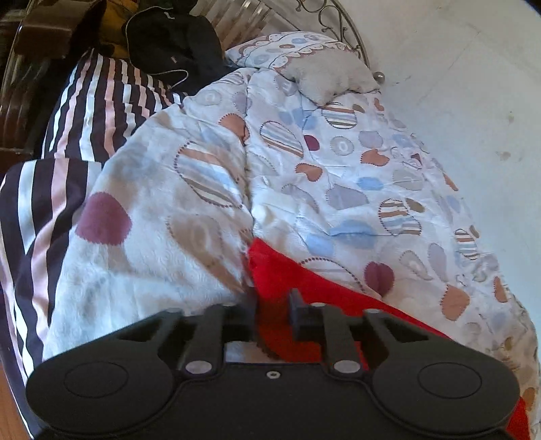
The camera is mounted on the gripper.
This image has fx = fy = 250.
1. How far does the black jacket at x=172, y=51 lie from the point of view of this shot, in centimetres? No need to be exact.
Estimated at 42 cm.
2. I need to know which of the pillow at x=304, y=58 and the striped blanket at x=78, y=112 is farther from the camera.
My answer is the pillow.
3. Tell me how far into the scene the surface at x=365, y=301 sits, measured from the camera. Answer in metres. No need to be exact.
Roughly 0.21 m.
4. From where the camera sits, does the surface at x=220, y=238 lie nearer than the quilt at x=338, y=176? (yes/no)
Yes
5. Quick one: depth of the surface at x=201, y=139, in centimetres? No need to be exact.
Close to 28 cm.
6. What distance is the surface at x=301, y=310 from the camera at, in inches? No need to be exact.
4 in, roughly.
